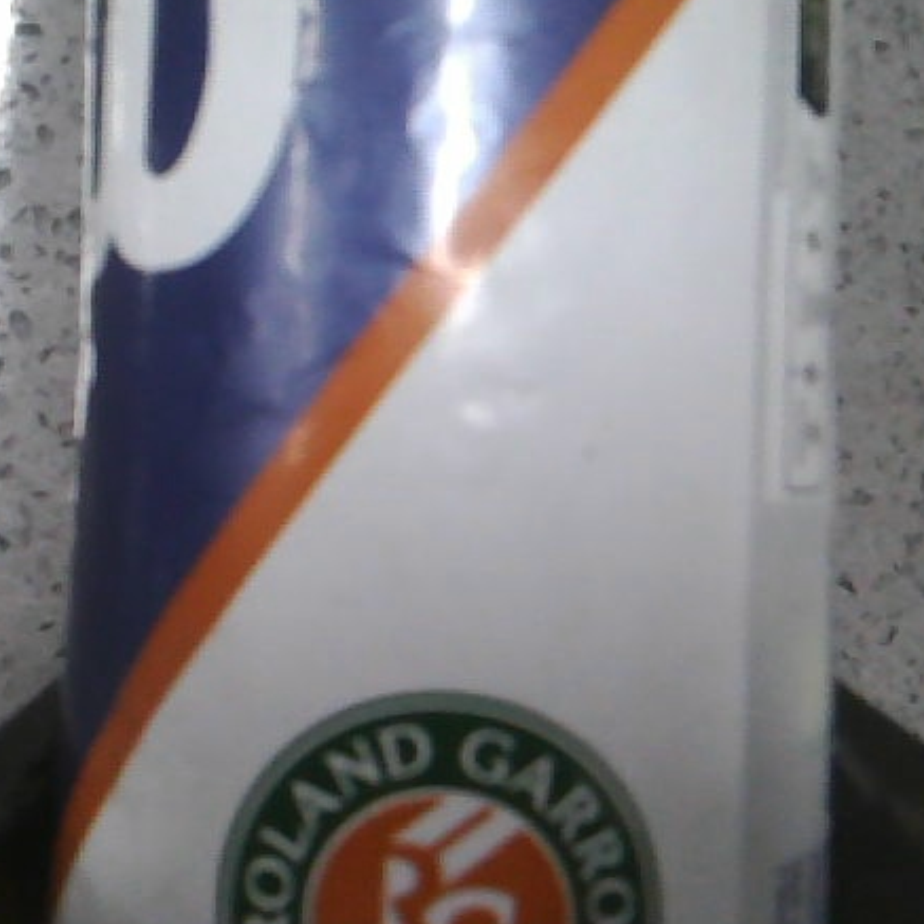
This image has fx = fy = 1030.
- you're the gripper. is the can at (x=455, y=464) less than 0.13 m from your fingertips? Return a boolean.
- true
